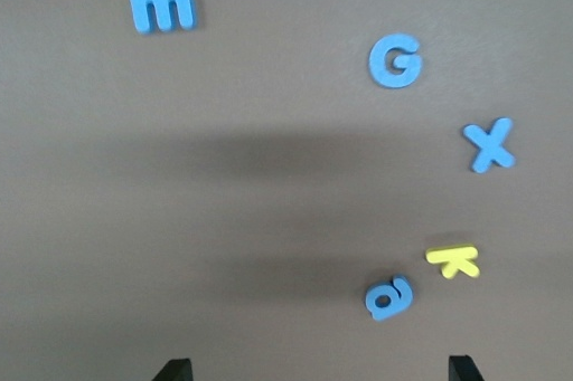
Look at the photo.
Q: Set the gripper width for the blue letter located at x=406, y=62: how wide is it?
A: about 3.1 centimeters
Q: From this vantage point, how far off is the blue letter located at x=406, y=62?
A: about 26.3 centimeters
